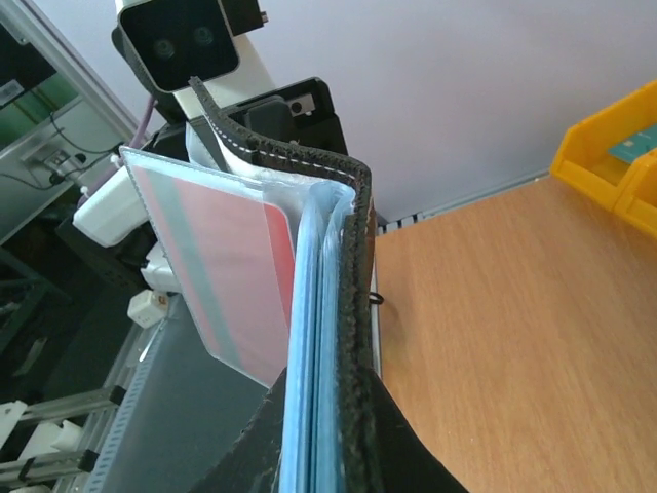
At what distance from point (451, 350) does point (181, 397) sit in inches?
17.62

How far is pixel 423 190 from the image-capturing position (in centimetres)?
73.9

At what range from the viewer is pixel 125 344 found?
0.854 metres

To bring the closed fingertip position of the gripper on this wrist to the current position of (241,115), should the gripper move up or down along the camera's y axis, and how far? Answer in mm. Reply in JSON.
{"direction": "up", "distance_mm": 94}

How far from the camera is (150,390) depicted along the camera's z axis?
717 mm

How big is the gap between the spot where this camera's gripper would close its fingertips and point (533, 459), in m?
0.386

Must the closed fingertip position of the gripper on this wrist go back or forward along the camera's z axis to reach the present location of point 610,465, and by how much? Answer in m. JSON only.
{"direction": "forward", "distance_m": 0.254}

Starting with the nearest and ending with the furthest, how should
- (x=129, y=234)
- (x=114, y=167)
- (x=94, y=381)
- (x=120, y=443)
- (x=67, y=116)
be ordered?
(x=114, y=167), (x=129, y=234), (x=120, y=443), (x=67, y=116), (x=94, y=381)

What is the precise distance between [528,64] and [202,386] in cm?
70.4

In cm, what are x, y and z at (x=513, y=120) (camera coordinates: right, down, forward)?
(29.9, -19.5, 63.7)

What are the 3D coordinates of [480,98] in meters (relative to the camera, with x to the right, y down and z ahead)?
(0.238, -0.223, 0.616)

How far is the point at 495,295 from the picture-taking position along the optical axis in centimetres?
52.0

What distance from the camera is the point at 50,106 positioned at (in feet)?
2.507

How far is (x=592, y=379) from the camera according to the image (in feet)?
1.316

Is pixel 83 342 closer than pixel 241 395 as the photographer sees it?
No

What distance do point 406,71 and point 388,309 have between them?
0.353m

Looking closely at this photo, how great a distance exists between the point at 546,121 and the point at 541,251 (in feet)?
0.777

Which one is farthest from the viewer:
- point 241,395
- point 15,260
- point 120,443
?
point 15,260

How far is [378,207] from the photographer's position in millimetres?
773

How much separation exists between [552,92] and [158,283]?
62.6 cm

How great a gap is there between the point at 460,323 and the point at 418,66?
0.372 meters

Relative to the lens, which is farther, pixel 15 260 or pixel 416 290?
pixel 15 260

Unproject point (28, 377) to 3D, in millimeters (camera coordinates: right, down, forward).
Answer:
(-2057, 926, 2760)

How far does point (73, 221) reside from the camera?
0.450m

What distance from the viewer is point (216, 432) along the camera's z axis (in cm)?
58.2

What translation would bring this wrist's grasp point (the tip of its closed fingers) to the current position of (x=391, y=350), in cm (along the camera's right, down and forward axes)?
(8.7, 10.9, 44.4)

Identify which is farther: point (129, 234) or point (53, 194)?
point (53, 194)
